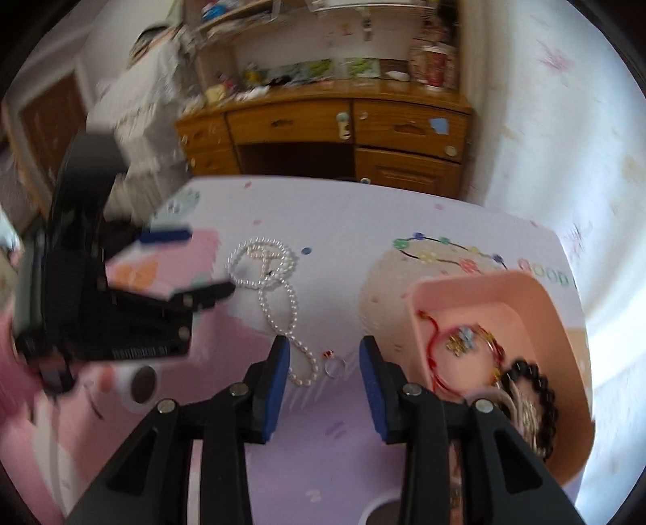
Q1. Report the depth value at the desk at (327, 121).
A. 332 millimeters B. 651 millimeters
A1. B.

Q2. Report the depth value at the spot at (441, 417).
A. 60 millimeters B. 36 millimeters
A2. A.

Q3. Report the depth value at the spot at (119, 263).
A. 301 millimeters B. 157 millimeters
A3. A.

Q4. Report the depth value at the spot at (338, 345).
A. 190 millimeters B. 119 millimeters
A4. A.

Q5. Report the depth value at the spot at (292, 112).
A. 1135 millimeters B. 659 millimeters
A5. B.

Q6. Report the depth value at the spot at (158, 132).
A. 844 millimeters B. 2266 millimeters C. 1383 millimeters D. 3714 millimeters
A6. A.

